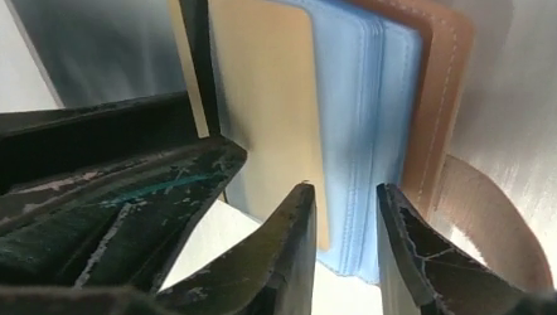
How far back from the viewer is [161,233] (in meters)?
0.173

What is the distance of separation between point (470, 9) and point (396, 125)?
3.5cm

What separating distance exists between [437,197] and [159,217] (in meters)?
0.083

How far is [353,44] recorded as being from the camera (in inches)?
5.15

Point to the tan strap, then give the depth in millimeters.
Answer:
(492, 221), 148 millimeters

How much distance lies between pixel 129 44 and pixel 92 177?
47mm

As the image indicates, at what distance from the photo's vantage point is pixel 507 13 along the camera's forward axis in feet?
0.395

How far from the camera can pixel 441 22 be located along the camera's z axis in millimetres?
123

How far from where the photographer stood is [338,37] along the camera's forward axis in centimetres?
13.3

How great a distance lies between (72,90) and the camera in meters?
0.198

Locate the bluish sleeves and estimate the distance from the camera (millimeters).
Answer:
[374, 81], 135 millimeters

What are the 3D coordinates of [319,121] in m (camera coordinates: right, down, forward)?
(0.012, -0.010, 0.152)

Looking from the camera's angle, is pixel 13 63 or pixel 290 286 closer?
pixel 290 286

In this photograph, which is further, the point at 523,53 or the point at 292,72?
the point at 292,72

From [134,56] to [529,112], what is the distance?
0.123m

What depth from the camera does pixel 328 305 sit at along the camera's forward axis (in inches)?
9.50

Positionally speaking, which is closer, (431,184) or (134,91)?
(431,184)

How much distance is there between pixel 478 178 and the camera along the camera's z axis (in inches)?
5.90

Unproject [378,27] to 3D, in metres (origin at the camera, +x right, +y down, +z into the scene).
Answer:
(0.024, -0.031, 0.126)
